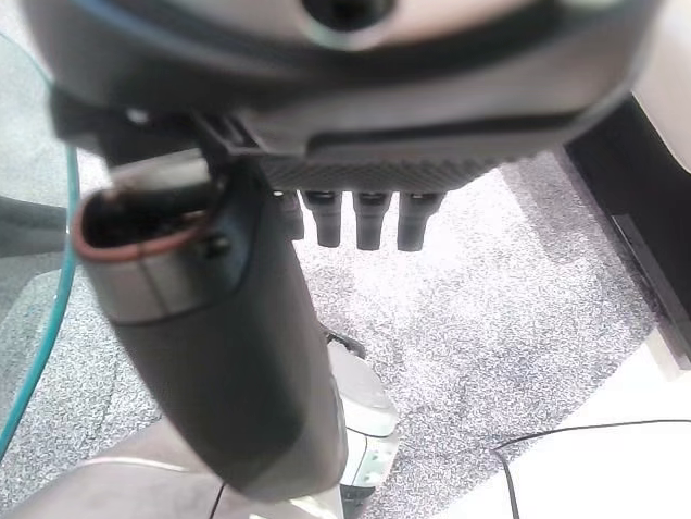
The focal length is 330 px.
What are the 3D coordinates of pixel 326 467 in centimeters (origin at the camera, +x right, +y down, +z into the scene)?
(-0.5, 6.0, 9.2)

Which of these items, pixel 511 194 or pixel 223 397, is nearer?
pixel 223 397

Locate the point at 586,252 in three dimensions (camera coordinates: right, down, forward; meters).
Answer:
(0.479, -0.013, 0.655)

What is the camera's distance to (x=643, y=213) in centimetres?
59.8

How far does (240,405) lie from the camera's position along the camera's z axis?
0.218ft

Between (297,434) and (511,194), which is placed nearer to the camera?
(297,434)

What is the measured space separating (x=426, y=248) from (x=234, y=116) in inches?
23.74

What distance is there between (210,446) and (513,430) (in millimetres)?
674

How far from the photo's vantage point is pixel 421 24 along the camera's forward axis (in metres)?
0.043

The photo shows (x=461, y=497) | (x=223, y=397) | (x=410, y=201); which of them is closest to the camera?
(x=223, y=397)

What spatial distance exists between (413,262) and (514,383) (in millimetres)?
291

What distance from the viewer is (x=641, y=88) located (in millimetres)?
474

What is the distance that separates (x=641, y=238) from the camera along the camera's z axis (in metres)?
0.619

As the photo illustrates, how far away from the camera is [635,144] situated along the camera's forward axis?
22.17 inches

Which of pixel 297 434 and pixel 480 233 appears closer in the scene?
pixel 297 434

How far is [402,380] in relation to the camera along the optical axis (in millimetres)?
589

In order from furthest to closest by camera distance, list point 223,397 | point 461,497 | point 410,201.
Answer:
1. point 461,497
2. point 410,201
3. point 223,397

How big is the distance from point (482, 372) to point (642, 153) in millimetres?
461

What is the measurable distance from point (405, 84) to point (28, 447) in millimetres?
793

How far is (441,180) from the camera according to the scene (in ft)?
0.261

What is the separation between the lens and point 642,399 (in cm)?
61.6

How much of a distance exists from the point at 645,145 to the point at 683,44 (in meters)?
0.188

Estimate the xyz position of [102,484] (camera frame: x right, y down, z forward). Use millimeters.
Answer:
(-93, 86, 122)
